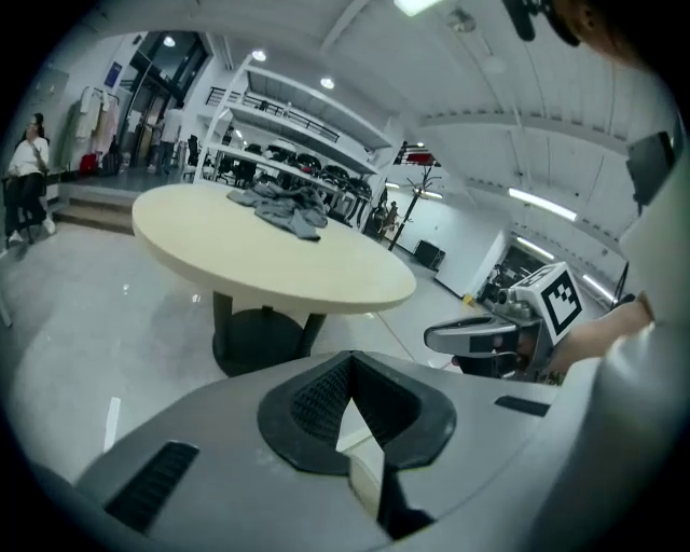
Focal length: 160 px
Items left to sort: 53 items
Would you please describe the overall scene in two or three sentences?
This is a wide fisheye view of a bright indoor space with a shiny pale floor and white walls. A pale table with a dark base stands near the middle with a crumpled grey cloth on it, and gripper parts fill the foreground. In the background there are shelves, a rack of hanging clothes and a person seated at the left.
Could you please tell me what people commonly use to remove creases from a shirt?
A clothes iron
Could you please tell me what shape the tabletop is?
The tabletop is round.
More than 5.8 ft between the camera and the dark pedestal at x=257, y=337?
no
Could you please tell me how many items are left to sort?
53 items
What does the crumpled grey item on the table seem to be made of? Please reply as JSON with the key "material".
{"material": "fabric"}
